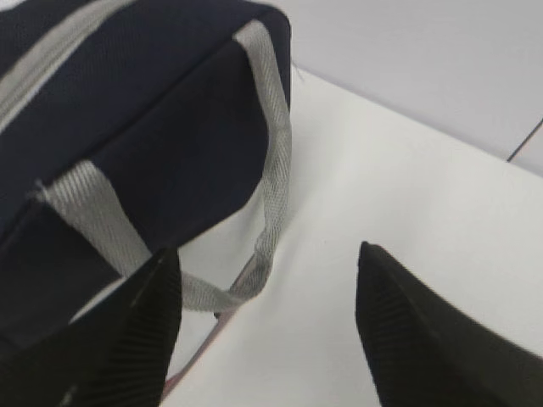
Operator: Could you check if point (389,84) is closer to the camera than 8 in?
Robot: no
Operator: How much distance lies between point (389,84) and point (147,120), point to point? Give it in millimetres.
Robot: About 414 mm.
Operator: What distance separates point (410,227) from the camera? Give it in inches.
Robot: About 15.6 in from the camera.
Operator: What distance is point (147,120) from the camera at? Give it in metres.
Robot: It's about 0.164 m away.
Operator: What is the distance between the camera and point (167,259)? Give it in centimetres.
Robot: 10.7 cm, roughly.
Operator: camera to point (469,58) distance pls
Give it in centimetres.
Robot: Depth: 45.7 cm.
